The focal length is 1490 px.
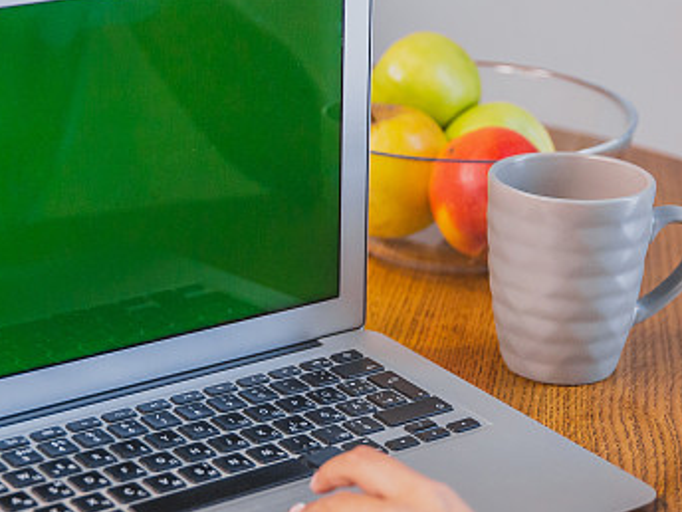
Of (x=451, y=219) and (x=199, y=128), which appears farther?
(x=451, y=219)

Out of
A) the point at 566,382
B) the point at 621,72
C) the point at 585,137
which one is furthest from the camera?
the point at 621,72

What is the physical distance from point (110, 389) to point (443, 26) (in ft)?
6.02

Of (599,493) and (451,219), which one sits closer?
(599,493)

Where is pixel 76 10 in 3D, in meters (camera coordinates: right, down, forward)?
(-0.16, -0.15, 0.88)

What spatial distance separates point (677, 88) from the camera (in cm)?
267

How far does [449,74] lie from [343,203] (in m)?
0.31

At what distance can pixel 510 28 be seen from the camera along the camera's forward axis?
2677 millimetres

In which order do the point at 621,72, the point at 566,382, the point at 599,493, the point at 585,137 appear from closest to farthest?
1. the point at 599,493
2. the point at 566,382
3. the point at 585,137
4. the point at 621,72

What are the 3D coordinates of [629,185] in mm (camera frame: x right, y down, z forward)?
(202, -49, 1047)

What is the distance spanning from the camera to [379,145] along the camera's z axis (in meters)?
1.22

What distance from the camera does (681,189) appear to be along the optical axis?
1.41m

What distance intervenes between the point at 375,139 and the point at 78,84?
38cm

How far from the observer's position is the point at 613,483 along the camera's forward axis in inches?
33.9

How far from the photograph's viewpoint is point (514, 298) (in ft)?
3.31

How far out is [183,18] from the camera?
36.5 inches

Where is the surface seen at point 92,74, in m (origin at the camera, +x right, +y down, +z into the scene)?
(-0.15, -0.11, 0.90)

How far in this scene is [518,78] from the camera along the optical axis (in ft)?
4.73

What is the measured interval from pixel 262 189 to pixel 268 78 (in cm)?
7

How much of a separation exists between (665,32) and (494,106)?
4.74ft

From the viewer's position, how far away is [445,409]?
3.07 ft

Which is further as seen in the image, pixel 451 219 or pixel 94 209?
pixel 451 219

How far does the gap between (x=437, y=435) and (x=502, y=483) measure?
0.07 m
